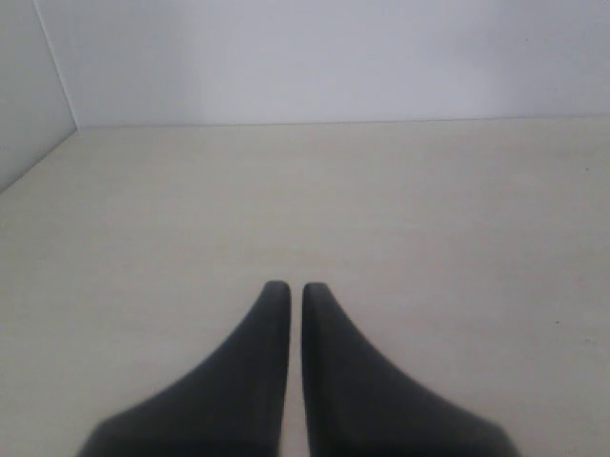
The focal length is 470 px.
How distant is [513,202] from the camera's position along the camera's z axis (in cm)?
46.2

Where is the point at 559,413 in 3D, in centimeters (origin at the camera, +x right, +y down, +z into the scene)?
(15.1, 12.1, 27.8)

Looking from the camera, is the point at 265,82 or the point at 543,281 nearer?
the point at 543,281

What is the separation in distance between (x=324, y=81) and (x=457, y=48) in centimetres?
16.7

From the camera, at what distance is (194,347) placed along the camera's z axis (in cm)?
34.6

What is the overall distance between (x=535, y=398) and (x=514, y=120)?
42.1cm

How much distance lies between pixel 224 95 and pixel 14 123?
10.42 inches

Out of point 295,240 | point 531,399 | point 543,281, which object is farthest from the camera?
point 295,240

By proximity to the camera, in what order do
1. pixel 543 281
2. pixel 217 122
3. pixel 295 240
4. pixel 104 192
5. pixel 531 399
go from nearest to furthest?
pixel 531 399, pixel 543 281, pixel 295 240, pixel 104 192, pixel 217 122

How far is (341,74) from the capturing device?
612 mm

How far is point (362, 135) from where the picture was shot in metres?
0.62

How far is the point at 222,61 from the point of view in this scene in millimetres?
623

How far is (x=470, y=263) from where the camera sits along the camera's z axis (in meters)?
0.39

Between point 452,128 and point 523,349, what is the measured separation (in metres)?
0.36

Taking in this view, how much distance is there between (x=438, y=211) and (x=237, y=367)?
1.348 ft

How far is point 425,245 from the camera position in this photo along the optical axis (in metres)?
0.42

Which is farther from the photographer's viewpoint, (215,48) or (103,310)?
(215,48)

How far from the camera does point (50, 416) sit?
31.0 cm

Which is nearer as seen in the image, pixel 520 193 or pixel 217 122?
pixel 520 193

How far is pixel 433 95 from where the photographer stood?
2.009 ft

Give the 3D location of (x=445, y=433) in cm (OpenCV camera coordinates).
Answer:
(1.6, 2.6, 5.5)

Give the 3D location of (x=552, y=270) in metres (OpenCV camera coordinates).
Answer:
(0.199, 0.051, 0.377)

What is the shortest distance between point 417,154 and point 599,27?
0.809 ft
